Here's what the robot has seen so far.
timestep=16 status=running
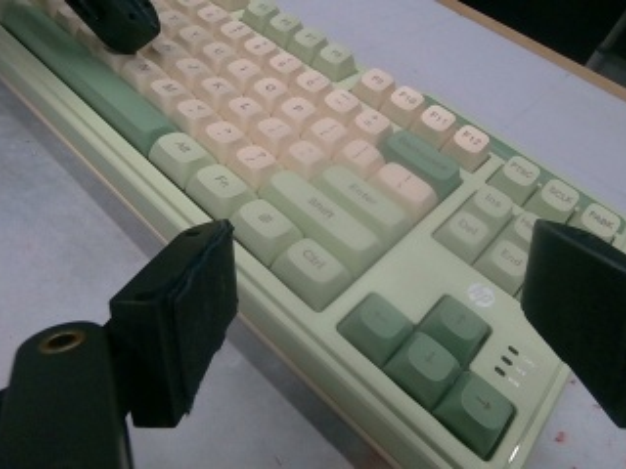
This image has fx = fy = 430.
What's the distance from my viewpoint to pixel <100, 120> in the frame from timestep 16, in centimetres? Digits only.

18.1

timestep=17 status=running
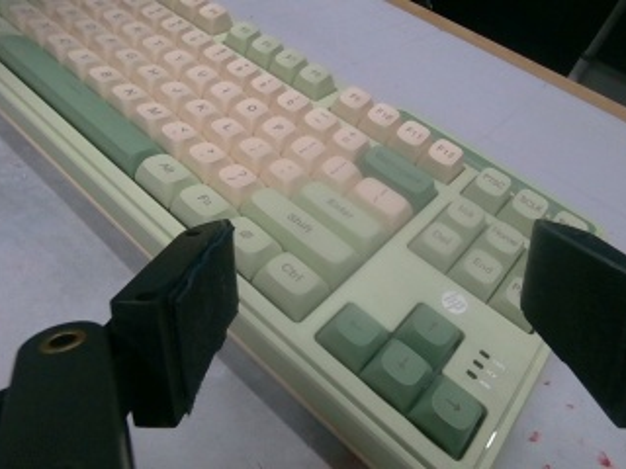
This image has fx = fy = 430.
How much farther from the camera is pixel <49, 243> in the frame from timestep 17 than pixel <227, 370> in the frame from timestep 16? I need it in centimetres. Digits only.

3.5

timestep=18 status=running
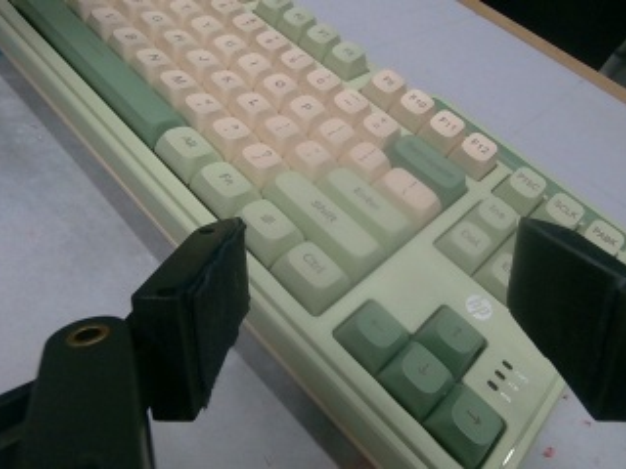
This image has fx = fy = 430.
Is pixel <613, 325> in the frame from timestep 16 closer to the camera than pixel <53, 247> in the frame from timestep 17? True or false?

True.

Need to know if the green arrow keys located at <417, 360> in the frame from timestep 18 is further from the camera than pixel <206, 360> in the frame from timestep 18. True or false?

True.

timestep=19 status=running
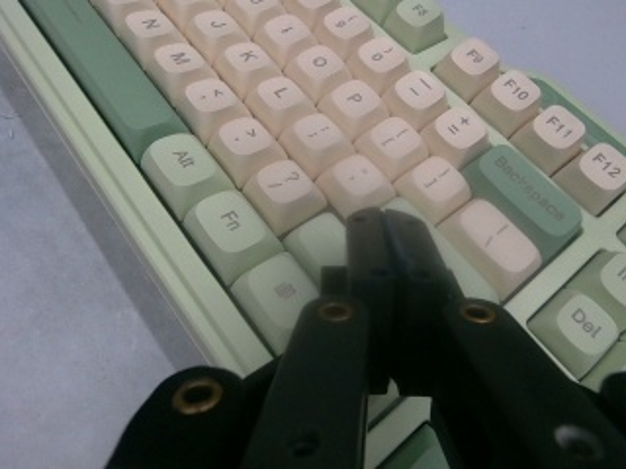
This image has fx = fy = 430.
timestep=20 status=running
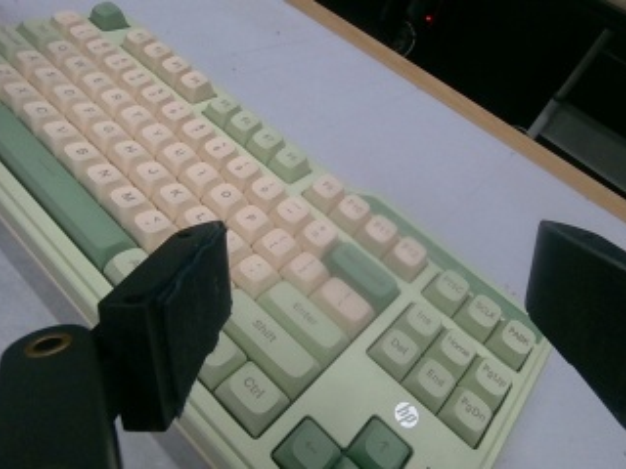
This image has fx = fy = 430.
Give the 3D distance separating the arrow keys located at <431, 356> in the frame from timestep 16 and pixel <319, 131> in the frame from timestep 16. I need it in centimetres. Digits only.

10.7

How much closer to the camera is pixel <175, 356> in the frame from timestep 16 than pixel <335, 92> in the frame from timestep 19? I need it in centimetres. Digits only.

6.5

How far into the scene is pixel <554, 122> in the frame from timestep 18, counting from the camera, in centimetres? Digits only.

30.0

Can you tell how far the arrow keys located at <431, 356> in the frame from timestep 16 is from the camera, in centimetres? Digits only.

12.5

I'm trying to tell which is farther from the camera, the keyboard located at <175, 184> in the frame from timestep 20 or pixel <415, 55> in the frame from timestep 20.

pixel <415, 55> in the frame from timestep 20

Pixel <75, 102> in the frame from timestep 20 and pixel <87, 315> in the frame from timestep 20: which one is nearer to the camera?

pixel <87, 315> in the frame from timestep 20

